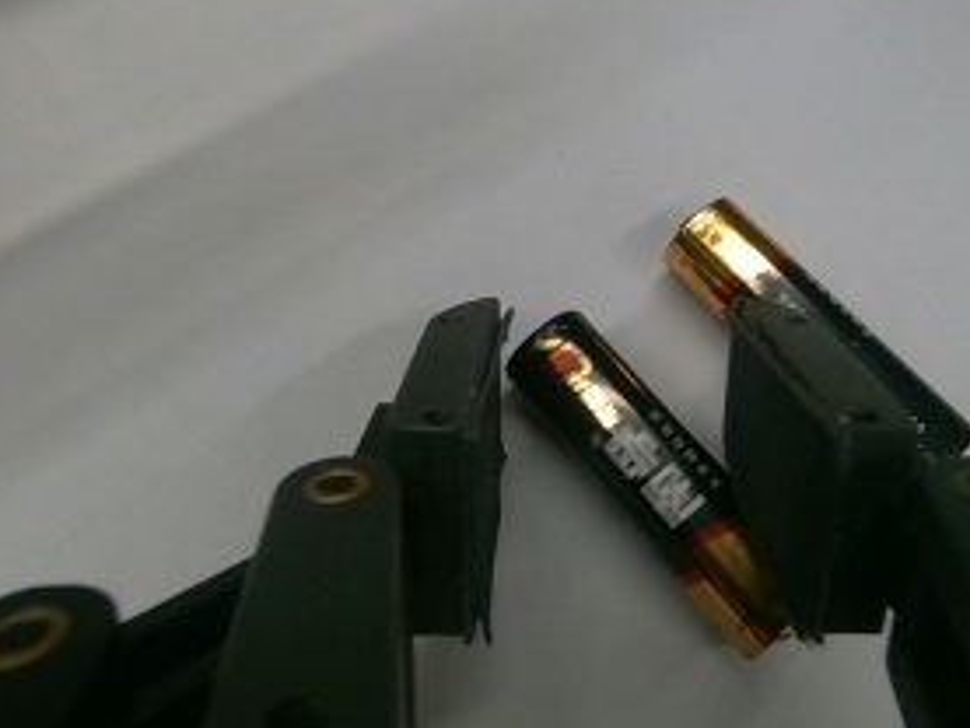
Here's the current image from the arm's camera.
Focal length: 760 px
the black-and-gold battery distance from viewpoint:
10 cm.
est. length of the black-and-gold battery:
5 cm.
